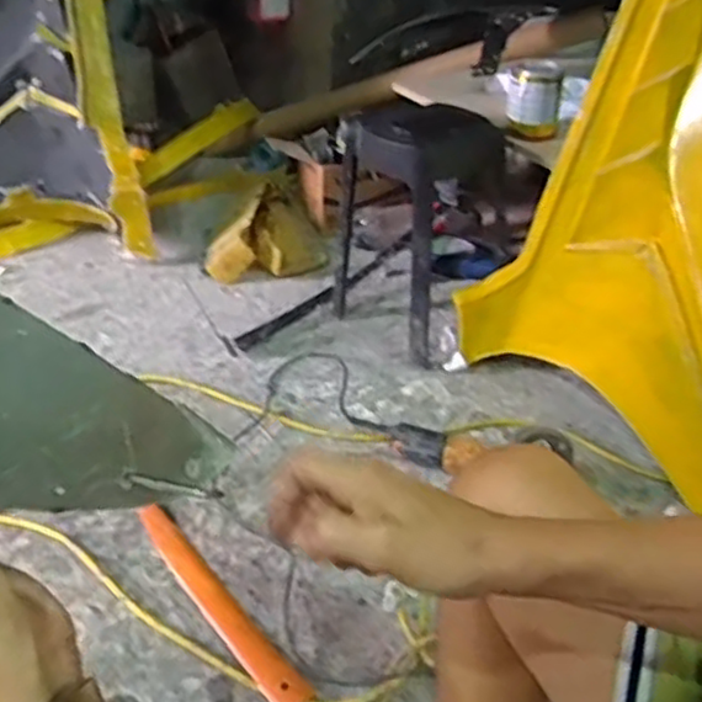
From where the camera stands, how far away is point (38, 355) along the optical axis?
0.32m

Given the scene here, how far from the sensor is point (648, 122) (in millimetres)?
1186

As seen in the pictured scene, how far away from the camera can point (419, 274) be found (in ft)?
4.71

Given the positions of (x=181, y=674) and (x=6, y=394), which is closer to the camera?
(x=6, y=394)

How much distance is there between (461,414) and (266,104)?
147.5 cm

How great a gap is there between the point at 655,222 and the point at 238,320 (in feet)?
2.73

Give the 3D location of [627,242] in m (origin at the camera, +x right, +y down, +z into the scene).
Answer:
(0.461, -0.182, 1.270)

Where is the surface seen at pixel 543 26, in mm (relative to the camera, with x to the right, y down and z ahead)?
(457, -768, 1744)

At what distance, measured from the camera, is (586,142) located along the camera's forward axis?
1258 mm

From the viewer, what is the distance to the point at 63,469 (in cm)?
35.3

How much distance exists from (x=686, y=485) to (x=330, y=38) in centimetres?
146.9

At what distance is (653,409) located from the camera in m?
1.23

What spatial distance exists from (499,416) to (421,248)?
326mm

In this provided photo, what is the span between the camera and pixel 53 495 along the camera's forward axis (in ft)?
1.17

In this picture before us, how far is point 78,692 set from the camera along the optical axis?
29.1cm

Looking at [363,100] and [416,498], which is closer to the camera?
[416,498]

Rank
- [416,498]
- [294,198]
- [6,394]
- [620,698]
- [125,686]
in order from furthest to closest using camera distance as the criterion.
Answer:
[294,198] > [125,686] > [620,698] > [416,498] > [6,394]

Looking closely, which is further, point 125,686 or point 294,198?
point 294,198

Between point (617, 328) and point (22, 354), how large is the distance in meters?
1.12

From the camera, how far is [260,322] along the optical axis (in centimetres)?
162.5

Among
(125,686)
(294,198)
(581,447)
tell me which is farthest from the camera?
(294,198)

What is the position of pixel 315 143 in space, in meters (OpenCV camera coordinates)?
(-0.089, -0.534, 1.973)

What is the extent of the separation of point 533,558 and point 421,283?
106.0cm
